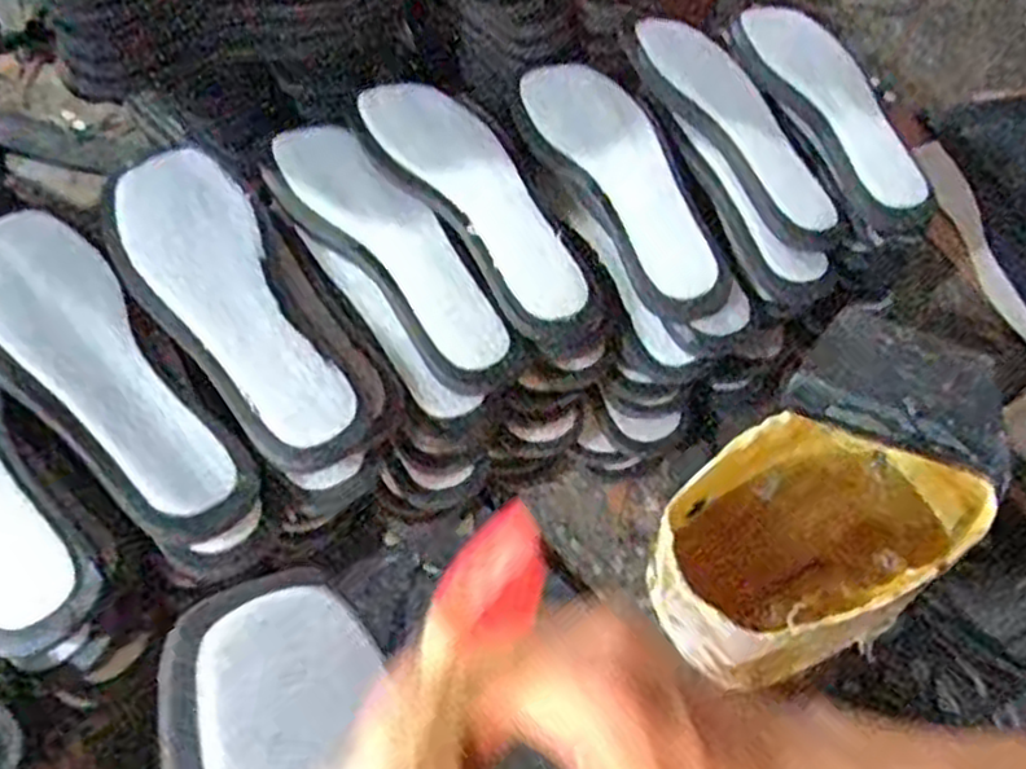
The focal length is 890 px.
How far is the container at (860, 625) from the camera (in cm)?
57.1
